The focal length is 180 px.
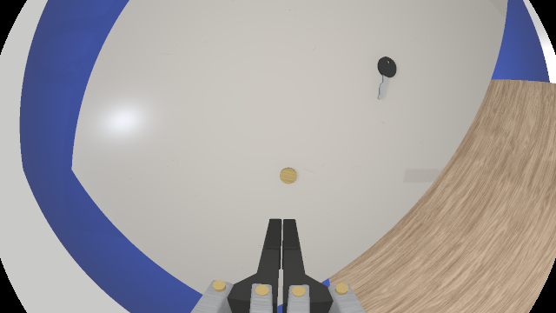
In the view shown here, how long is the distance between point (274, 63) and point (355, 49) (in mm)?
86

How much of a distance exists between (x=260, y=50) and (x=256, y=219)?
0.617 feet

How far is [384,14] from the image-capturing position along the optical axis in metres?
0.141

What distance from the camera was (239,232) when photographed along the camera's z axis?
0.721ft

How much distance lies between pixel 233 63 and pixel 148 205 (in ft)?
0.746

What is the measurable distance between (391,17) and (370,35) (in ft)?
0.145

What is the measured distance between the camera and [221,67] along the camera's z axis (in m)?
0.167

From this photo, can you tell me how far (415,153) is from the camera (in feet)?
0.599

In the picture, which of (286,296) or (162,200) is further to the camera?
(162,200)

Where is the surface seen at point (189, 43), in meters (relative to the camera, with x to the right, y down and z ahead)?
(-0.097, -0.125, 0.160)

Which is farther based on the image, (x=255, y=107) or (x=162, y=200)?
(x=162, y=200)

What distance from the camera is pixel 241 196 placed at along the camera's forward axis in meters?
0.205

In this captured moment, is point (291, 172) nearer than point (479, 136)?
Yes

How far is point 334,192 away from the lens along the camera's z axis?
0.199 metres

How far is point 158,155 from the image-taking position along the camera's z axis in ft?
0.643

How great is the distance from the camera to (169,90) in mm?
175

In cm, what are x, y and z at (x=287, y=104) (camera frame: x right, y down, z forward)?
(1.0, -5.1, 17.6)
